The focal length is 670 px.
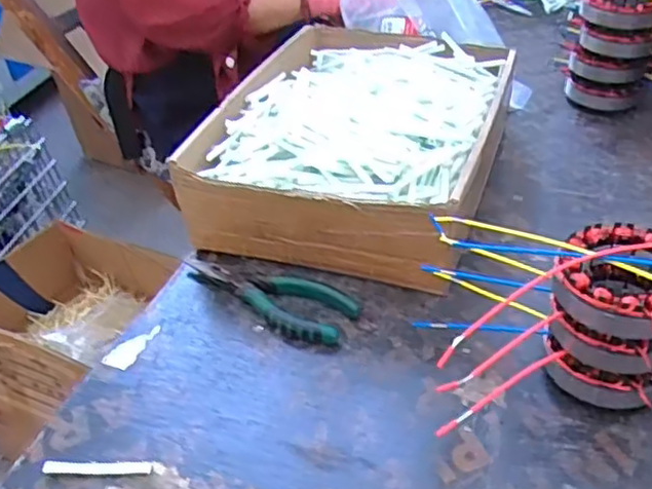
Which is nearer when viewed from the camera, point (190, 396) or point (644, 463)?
point (644, 463)

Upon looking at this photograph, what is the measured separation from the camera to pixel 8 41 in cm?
185.9

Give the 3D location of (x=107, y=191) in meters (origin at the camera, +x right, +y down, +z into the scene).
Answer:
(-0.553, -0.135, 1.769)

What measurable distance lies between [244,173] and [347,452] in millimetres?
248

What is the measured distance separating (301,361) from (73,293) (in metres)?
0.807

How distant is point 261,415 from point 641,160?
474 mm

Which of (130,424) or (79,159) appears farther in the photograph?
(79,159)

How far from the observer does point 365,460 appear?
1.399ft

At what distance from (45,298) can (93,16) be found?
455mm

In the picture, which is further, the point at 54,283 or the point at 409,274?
the point at 54,283

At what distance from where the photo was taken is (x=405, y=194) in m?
0.534

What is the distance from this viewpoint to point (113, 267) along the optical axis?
3.723 ft

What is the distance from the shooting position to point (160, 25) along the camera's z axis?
0.939 m

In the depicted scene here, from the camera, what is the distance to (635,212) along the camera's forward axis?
60.8 cm

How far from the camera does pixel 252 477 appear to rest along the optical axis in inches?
16.88

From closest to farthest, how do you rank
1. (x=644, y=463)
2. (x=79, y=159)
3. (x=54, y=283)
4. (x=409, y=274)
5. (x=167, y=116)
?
(x=644, y=463) → (x=409, y=274) → (x=167, y=116) → (x=54, y=283) → (x=79, y=159)

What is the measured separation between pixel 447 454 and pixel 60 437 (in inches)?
10.05

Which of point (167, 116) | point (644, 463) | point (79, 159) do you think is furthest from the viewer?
point (79, 159)

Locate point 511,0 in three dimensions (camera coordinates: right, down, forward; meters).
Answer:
(0.289, -0.380, 1.026)

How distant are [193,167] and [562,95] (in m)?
0.480

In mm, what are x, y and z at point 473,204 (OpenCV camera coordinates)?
(136, -36, 610)

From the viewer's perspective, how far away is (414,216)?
0.505 metres

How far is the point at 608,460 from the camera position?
1.340ft
